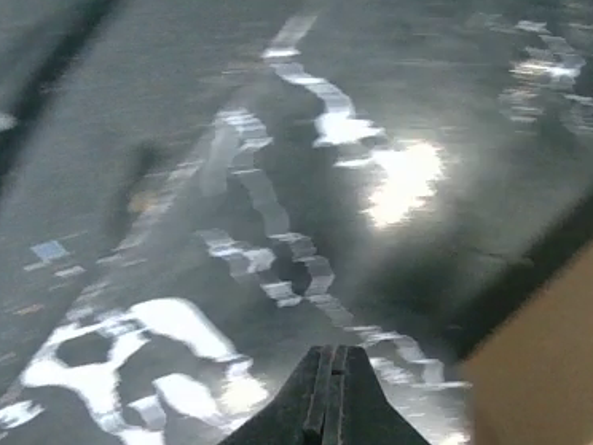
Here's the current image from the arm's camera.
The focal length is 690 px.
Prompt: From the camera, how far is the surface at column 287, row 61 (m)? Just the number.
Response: 0.165

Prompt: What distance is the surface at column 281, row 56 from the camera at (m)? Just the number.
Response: 0.165

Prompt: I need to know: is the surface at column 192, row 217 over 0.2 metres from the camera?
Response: No

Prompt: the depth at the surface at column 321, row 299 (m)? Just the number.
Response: 0.175

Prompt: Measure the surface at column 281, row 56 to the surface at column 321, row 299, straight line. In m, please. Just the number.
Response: 0.059

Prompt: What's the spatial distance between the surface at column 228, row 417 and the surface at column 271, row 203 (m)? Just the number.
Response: 0.058

